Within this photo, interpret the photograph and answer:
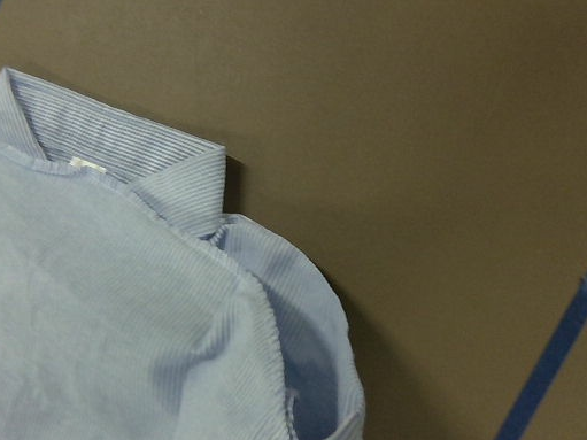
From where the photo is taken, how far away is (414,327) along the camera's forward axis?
27.7 centimetres

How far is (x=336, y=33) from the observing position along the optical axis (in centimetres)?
29.8

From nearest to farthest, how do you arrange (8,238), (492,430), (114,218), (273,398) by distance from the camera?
(273,398), (492,430), (114,218), (8,238)

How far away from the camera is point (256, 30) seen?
0.308 m

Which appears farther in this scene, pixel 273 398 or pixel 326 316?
pixel 326 316

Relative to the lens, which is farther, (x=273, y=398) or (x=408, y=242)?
(x=408, y=242)

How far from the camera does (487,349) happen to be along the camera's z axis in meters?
0.269

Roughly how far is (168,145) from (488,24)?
0.607 feet

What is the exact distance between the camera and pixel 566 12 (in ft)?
0.901

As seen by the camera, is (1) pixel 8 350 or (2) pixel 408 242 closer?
(2) pixel 408 242

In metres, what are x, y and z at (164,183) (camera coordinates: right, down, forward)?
(-0.073, -0.021, 0.300)

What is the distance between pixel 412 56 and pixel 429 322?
0.460 ft

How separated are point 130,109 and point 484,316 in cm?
23.2

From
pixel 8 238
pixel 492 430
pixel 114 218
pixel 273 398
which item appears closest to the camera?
pixel 273 398

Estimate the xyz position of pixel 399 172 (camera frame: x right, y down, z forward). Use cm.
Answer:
(5.6, -2.5, 28.5)

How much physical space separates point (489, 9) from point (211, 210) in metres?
0.180

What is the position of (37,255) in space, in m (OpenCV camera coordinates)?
(-0.155, 0.021, 0.313)

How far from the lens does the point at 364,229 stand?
286 mm

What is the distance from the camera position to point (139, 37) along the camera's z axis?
323 mm

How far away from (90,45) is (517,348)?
0.987ft

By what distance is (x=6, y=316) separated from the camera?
31.6cm

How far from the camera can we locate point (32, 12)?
0.340 m

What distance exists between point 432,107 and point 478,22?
4.9 centimetres
